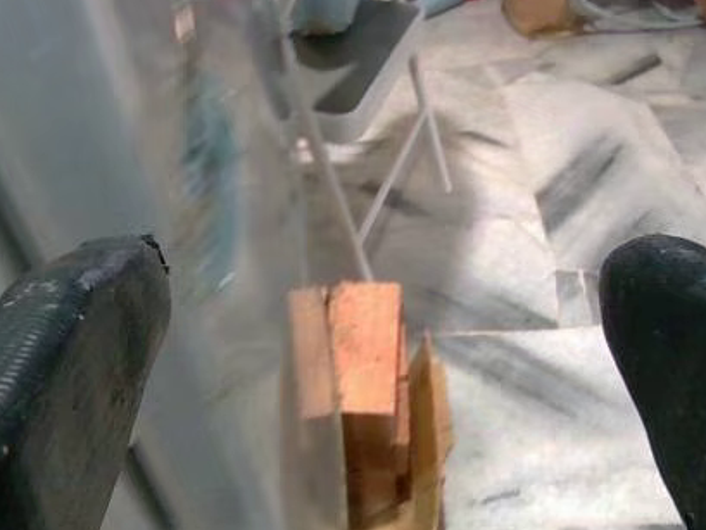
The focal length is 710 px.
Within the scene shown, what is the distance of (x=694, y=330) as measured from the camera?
0.267 ft

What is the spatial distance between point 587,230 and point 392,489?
2.095 ft

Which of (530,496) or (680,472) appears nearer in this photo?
(680,472)

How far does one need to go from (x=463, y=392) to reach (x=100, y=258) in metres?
0.978

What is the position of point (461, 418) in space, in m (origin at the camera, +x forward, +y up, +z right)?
(0.997, -0.214, 0.151)

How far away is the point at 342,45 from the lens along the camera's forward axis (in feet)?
3.281

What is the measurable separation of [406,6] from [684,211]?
64.2 cm

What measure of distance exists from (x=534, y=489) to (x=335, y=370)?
0.315 metres

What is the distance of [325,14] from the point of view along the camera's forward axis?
37.39 inches

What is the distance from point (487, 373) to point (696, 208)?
572mm

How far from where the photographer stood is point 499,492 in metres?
0.917

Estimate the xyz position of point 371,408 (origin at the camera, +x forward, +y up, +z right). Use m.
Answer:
(0.798, -0.160, 0.020)

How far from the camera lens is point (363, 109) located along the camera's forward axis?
0.895 metres

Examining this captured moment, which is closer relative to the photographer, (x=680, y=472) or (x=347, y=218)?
(x=680, y=472)

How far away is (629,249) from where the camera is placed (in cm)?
10.1

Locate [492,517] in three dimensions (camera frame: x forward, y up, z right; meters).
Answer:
(0.894, -0.313, 0.173)

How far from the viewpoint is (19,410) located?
0.201ft

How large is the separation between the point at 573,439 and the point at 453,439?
16.1 centimetres

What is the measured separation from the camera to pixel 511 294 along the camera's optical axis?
1.166 m

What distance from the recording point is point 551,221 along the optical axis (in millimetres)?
1297
